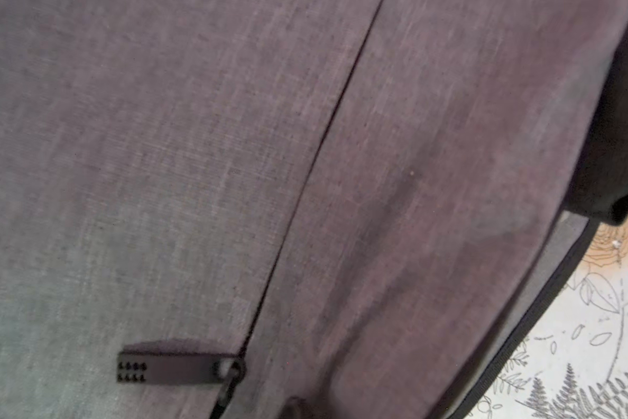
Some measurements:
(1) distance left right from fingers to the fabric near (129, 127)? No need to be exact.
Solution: Looks like 62 millimetres left.
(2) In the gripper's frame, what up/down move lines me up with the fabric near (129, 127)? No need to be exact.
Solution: Move 62 millimetres up.
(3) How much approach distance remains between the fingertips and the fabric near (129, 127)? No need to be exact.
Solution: About 37 millimetres.
